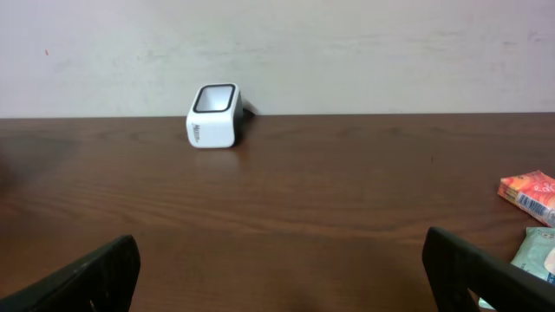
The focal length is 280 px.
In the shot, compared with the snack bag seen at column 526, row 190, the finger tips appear lower.
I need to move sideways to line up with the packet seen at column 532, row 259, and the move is 23.3 centimeters right.
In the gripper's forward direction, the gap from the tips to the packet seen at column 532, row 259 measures 12.1 centimeters.
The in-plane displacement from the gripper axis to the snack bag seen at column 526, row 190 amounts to 29.4 centimeters right and 10.2 centimeters down.
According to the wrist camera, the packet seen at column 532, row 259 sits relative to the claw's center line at 12.1 centimeters down.
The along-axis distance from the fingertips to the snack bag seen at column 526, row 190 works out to 21.1 centimeters.
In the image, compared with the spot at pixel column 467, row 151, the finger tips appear lower.
